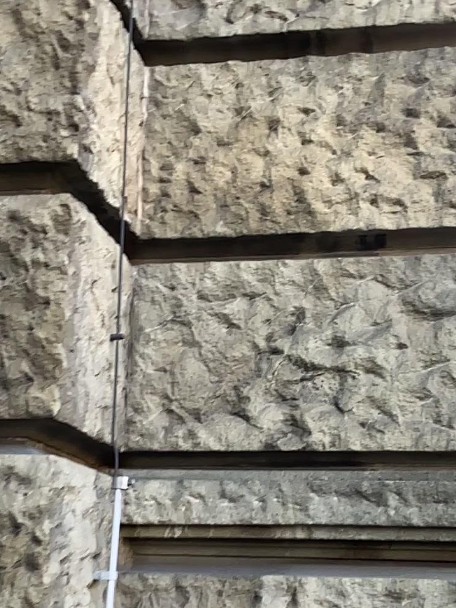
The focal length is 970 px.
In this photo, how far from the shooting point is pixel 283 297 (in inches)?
86.5

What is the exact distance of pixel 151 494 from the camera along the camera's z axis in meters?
2.08

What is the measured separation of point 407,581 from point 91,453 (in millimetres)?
692

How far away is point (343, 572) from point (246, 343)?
55cm

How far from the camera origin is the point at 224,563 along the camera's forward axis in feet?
6.73

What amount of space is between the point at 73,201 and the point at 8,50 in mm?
366

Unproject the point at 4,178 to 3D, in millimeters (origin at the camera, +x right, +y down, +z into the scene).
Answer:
(-446, -249, 1986)

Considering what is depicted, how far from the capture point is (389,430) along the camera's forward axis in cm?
206

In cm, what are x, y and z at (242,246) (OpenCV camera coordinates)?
(3, -13, 230)

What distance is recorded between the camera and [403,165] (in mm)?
2226

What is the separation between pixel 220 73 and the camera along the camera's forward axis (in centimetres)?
240

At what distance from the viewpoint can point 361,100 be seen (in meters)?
2.29

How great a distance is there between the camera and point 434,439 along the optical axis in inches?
80.1

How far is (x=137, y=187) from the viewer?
7.68ft

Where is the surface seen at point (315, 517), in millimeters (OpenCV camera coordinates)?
(185, 448, 2016)
